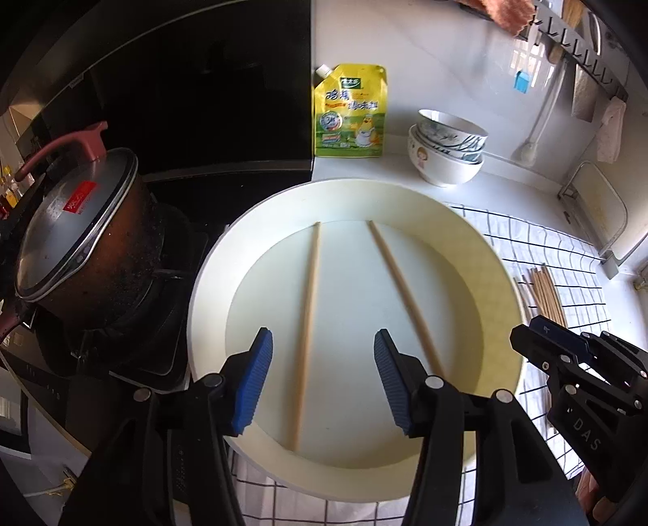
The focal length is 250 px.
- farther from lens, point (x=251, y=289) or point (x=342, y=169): Point (x=342, y=169).
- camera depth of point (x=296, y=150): 37.2 cm.
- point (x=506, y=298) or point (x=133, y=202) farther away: Point (x=506, y=298).
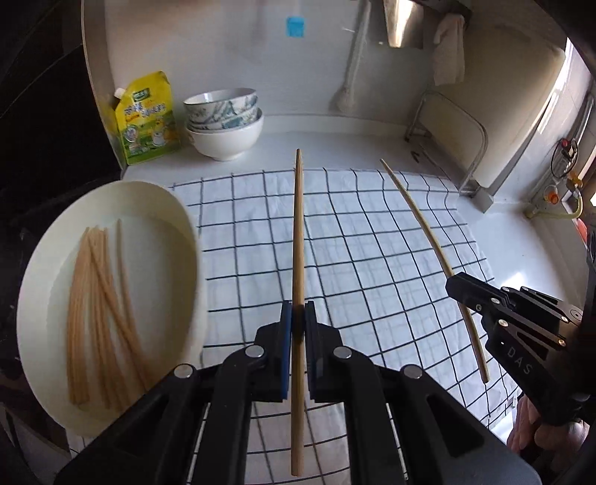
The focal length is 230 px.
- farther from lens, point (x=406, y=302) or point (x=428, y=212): Point (x=428, y=212).
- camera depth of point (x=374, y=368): 6.7 cm.
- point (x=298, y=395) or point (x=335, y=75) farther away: Point (x=335, y=75).
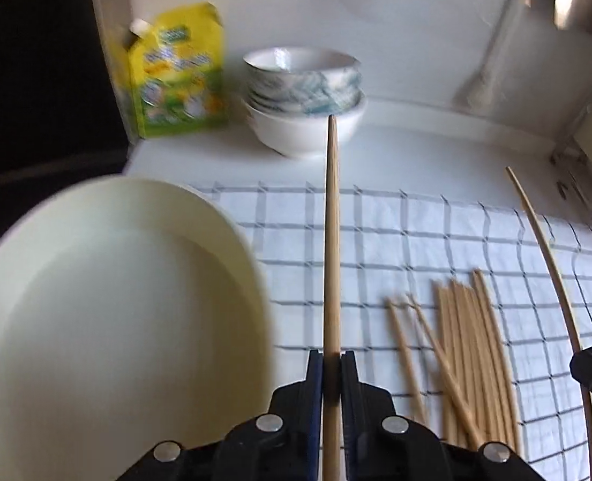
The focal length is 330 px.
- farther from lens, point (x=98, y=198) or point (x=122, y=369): Point (x=98, y=198).
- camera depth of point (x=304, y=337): 25.2 cm.
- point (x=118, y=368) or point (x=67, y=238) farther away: Point (x=67, y=238).
